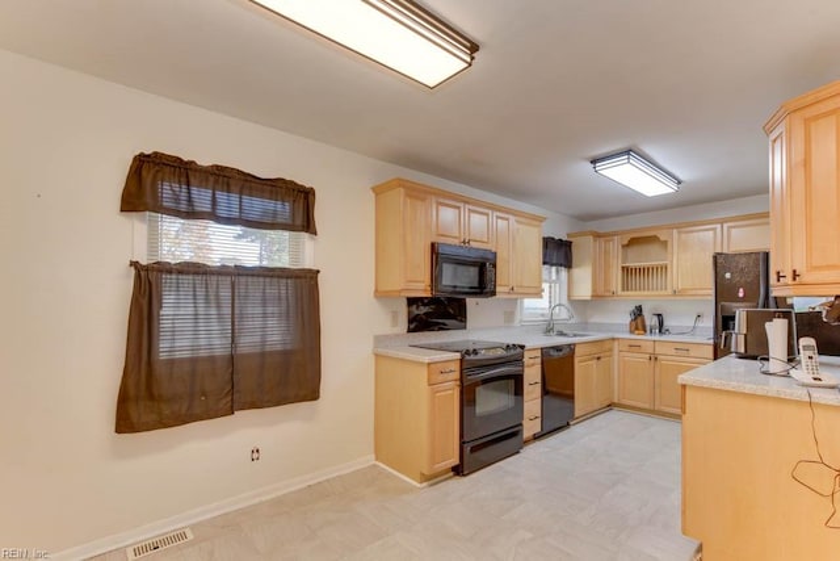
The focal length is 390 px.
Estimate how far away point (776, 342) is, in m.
2.082
